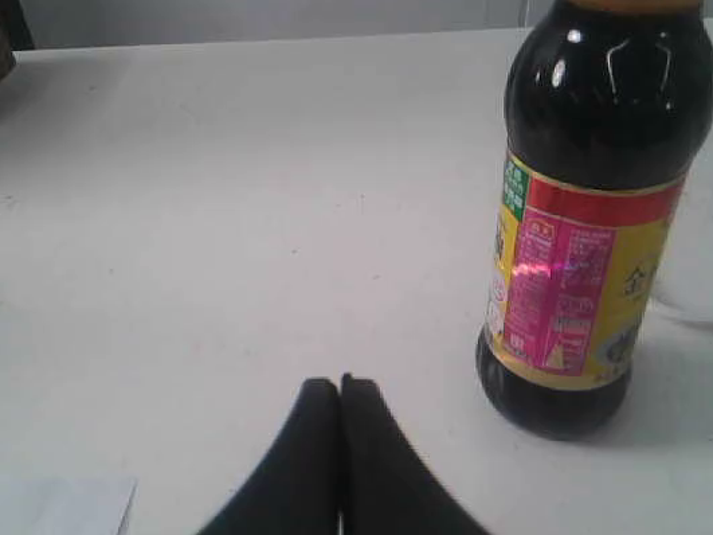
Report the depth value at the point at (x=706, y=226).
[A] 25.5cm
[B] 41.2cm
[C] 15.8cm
B
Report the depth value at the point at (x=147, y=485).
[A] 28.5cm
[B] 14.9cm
A
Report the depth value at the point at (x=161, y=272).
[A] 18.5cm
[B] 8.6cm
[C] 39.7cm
C
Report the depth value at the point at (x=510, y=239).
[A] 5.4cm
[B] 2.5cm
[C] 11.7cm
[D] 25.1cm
D
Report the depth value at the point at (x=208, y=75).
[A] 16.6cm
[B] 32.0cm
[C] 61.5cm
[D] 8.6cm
C
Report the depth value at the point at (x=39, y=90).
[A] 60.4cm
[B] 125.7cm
A
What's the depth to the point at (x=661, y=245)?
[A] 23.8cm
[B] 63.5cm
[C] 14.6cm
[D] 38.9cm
A
